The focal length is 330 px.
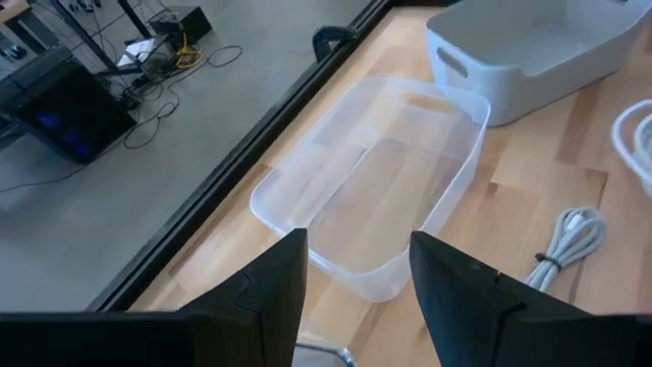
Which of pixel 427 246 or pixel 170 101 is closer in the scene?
pixel 427 246

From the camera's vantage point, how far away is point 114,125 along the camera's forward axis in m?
2.384

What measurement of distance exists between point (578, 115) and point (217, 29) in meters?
3.435

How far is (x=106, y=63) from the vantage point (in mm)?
2748

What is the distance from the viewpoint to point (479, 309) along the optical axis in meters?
0.066

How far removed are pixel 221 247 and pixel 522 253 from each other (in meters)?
0.299

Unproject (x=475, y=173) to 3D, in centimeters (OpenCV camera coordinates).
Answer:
(14.8, -1.3, 33.3)

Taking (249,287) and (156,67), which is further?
(156,67)

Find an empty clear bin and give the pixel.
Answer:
[379,194]

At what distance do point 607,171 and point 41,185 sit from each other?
3.043 metres

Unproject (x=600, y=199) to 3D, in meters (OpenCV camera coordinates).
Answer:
(0.235, 0.011, 0.282)

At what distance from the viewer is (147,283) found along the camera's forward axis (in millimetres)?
366

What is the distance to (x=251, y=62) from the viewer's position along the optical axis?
2552 mm

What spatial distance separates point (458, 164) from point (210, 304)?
1.090ft

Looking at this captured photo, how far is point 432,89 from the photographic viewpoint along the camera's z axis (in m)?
0.424

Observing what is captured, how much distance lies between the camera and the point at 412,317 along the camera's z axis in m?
0.268

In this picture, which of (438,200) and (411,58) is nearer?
(438,200)

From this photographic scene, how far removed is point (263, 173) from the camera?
0.427 meters
